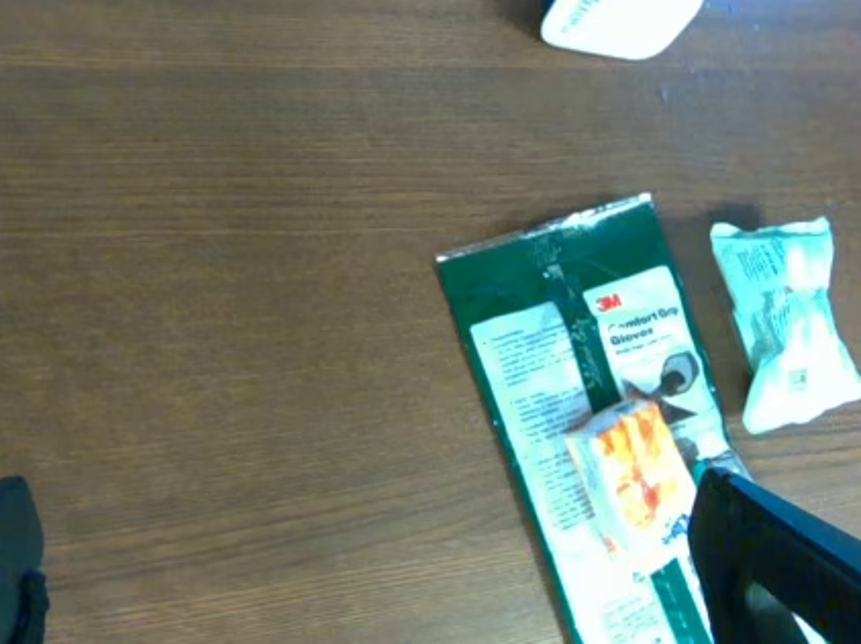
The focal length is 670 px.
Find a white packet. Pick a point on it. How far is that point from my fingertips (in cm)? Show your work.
Where the fingertips would meet: at (363, 513), depth ≈ 9.5 cm
White packet: at (778, 259), depth ≈ 38.3 cm
Ahead = object depth − fingertip depth = 38.3 − 9.5 = 28.8 cm
Right of the fingertips ≈ 23.8 cm
Down from the fingertips ≈ -4.5 cm
Distance = √(ahead² + right² + down²) = √(28.8² + 23.8² + (-4.5)²) = 37.6 cm
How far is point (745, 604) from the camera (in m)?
0.083
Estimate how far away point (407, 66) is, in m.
0.409
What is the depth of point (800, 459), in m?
0.402
